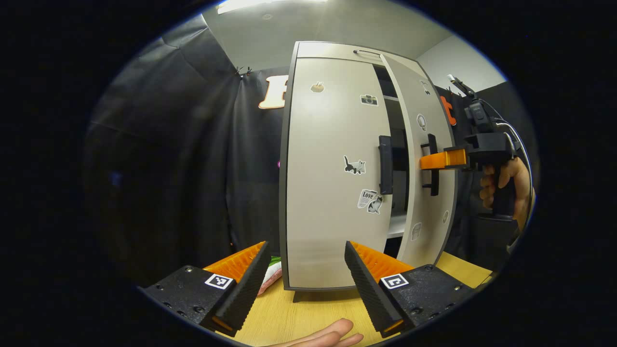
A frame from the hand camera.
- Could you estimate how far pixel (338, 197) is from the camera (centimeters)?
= 32.7
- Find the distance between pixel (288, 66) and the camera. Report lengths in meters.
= 0.814
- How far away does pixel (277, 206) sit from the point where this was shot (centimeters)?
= 78.3
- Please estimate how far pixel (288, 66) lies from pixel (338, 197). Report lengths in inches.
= 42.0
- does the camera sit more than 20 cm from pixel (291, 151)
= yep
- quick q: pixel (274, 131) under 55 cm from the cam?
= nope
